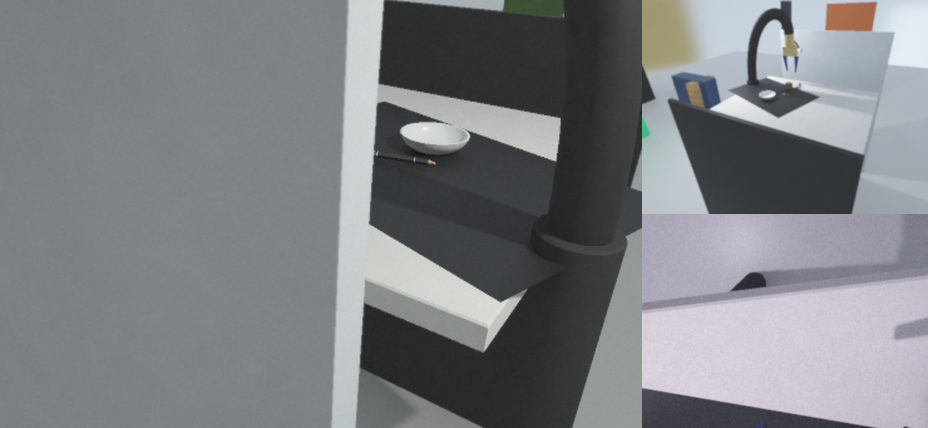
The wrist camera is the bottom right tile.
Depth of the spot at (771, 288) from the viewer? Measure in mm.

223mm

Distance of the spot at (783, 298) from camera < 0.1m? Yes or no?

no

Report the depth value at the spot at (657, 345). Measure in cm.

22.7cm

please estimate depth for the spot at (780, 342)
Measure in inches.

8.5in

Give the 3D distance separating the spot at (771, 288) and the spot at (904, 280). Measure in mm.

98mm

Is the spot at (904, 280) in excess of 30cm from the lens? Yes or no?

no

